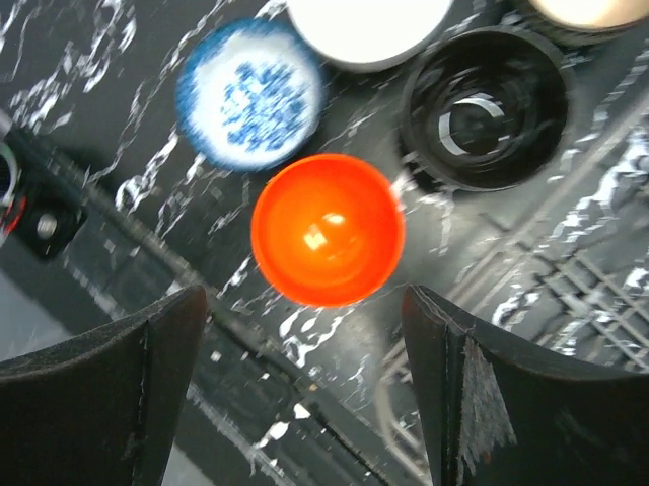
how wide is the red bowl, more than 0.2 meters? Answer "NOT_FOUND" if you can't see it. no
